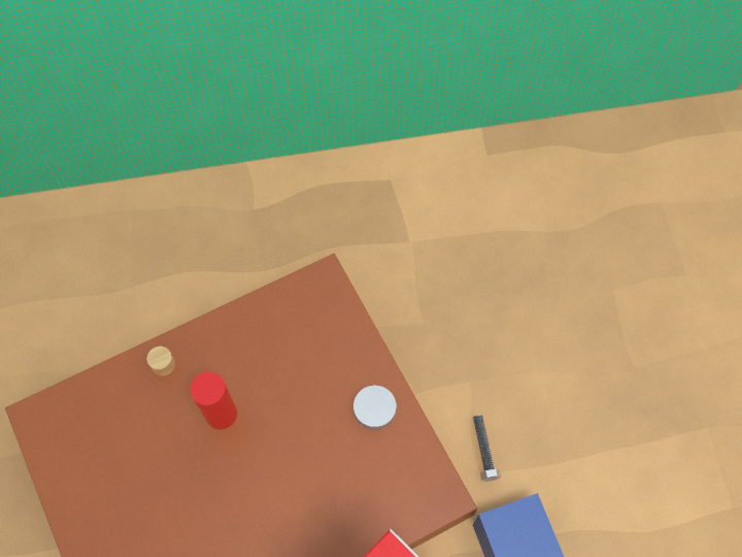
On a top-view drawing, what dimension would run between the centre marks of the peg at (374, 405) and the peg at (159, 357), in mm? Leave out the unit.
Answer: 119
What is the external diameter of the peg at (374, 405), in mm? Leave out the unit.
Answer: 23
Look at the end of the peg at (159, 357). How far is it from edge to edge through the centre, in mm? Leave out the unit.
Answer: 13
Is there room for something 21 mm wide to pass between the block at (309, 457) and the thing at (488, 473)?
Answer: no
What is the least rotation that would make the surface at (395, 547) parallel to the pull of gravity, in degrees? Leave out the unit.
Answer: 90
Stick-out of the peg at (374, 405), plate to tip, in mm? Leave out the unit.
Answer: 8
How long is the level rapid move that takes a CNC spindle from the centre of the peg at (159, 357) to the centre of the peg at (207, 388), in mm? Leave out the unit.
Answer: 44
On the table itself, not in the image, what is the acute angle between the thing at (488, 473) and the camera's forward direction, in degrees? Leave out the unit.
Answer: 9
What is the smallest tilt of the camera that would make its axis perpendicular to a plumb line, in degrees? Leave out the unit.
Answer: 66
